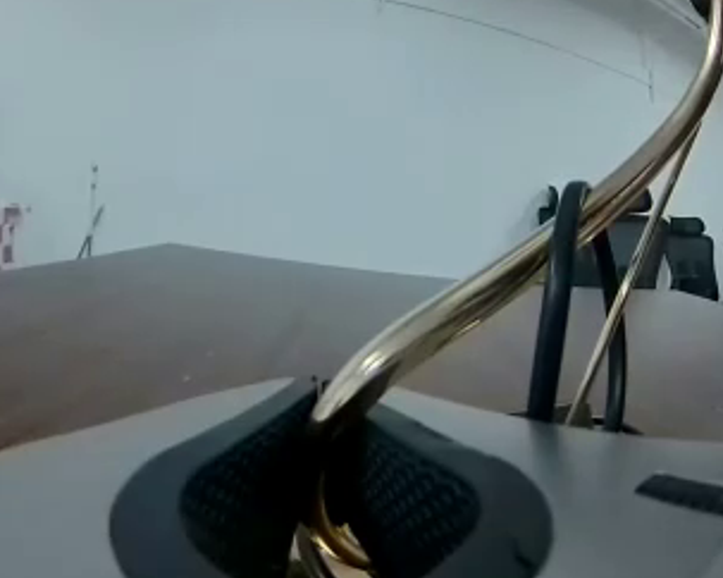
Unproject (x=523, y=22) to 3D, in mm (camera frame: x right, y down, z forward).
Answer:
(1114, -1648, 1831)

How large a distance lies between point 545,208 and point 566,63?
1.052 meters

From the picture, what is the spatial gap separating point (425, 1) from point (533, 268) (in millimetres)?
2297

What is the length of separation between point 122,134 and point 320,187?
1081 mm

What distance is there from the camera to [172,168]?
159.0 cm

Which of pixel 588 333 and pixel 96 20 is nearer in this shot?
pixel 588 333

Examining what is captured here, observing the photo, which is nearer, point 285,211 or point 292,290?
point 292,290

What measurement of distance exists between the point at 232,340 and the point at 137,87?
1833 mm

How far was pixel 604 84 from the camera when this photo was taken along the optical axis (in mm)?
2089

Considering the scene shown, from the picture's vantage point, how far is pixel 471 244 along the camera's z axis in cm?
208.6

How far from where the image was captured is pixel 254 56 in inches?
60.30

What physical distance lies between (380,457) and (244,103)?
73.85 inches

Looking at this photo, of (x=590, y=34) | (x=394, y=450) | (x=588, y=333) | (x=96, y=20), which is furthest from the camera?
(x=590, y=34)

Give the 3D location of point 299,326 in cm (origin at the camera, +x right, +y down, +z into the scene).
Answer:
(-6.5, 4.1, 38.8)

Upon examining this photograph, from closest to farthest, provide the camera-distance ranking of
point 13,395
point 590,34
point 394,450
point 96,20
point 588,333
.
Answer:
1. point 394,450
2. point 13,395
3. point 588,333
4. point 96,20
5. point 590,34

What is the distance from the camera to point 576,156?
214.3 centimetres

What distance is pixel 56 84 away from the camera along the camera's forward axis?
130.3cm

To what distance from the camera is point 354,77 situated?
1684 mm

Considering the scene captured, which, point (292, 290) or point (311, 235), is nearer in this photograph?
point (292, 290)

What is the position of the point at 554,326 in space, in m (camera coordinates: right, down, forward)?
(0.051, 0.011, 0.093)

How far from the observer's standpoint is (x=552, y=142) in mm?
2071

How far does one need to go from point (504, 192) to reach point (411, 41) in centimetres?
104.9

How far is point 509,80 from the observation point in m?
1.900
